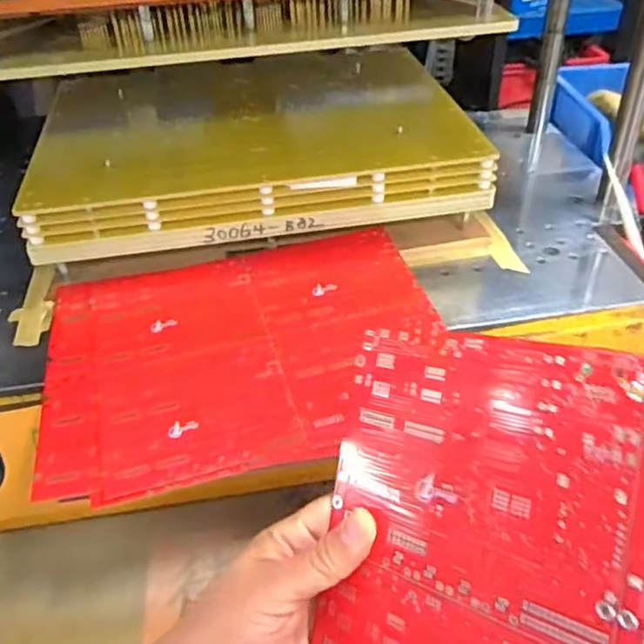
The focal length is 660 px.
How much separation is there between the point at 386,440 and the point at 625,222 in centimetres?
44.1

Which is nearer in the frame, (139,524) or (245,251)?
(139,524)

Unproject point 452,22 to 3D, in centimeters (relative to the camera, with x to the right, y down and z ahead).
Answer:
(9.9, -22.6, 49.5)

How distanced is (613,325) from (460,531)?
31.9cm

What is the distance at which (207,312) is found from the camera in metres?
0.520

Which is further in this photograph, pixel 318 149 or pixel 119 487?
pixel 318 149

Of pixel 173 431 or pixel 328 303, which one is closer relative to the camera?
pixel 173 431

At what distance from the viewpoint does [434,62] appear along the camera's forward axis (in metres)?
0.894

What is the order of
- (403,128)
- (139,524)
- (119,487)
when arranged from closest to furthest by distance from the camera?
(119,487) → (139,524) → (403,128)

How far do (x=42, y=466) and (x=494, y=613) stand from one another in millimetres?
301

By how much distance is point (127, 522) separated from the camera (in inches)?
18.69

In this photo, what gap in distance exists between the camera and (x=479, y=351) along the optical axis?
26.4 centimetres

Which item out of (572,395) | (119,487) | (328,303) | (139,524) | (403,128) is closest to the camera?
(572,395)

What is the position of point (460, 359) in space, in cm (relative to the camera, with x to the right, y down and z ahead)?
(5.7, 1.6, 27.0)

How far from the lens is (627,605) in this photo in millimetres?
212

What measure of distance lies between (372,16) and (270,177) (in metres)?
0.146

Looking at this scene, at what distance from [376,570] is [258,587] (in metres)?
0.051

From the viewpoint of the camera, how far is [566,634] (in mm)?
226

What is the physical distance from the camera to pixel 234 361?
1.578 ft

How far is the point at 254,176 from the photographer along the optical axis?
1.786 ft

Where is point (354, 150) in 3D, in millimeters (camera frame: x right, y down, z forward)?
(28, -148, 569)

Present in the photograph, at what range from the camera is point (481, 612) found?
0.812 feet

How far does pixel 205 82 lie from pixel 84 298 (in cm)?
29.2
